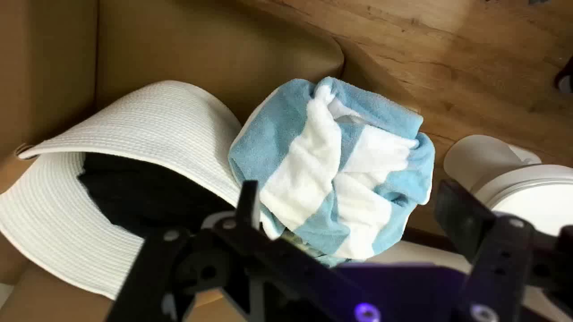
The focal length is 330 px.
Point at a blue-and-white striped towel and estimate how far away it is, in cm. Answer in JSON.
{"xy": [335, 152], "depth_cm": 53.8}
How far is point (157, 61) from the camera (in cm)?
73.7
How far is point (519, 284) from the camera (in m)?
0.081
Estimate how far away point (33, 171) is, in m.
0.595
